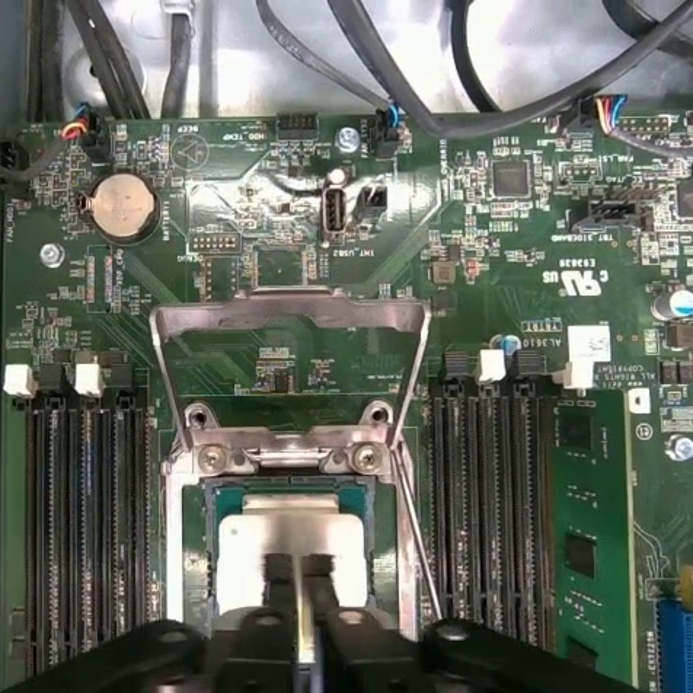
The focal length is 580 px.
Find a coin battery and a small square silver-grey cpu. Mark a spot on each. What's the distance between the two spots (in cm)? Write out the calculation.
Coin battery: at (125, 208), depth ≈ 17.8 cm
Small square silver-grey cpu: at (256, 532), depth ≈ 16.9 cm
Gap across the image ≈ 10.5 cm
Depth gap = 17.8 − 16.9 = 0.9 cm
Distance = √(gap across the image² + depth gap²) = √(10.5² + 0.9²) = 10.5 cm
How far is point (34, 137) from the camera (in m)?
0.18
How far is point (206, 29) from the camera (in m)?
0.20
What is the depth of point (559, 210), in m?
0.18
